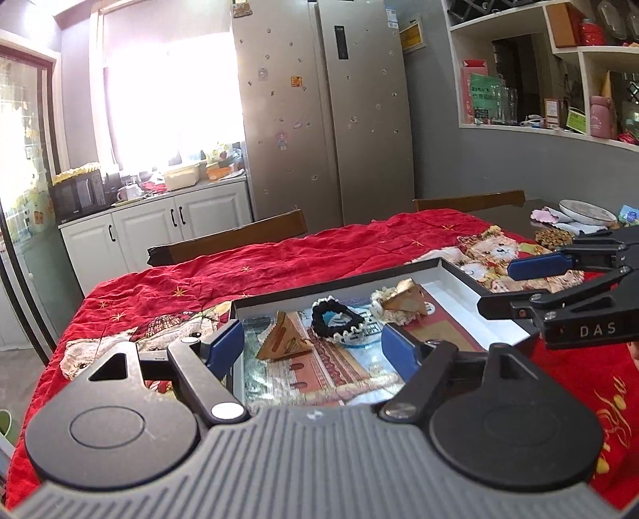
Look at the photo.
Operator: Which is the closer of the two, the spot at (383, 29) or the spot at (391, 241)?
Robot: The spot at (391, 241).
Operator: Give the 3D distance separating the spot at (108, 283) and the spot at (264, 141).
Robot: ~102.8 centimeters.
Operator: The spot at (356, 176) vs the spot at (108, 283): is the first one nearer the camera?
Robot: No.
